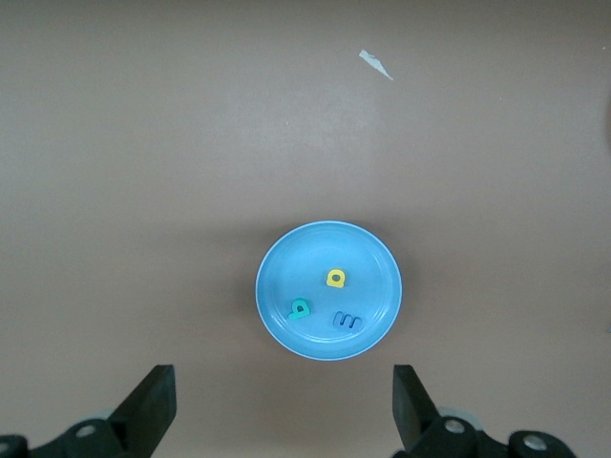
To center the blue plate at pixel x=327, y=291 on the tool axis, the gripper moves 0.037 m to the right and 0.051 m down.
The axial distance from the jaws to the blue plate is 0.352 m.
